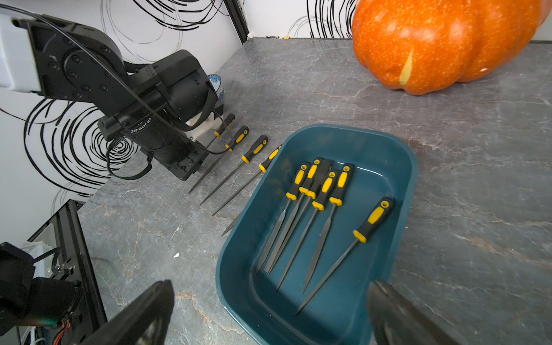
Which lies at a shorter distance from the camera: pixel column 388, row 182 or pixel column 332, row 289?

pixel column 332, row 289

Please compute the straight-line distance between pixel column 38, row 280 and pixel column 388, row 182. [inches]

21.7 inches

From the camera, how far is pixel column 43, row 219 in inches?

20.7 inches

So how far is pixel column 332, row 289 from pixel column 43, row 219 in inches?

29.2 inches

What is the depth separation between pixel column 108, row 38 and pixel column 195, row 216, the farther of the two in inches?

6.5 inches

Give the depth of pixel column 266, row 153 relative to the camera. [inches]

15.5 inches

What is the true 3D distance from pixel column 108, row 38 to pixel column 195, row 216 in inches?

10.4 inches

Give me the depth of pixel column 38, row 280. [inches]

12.3 inches

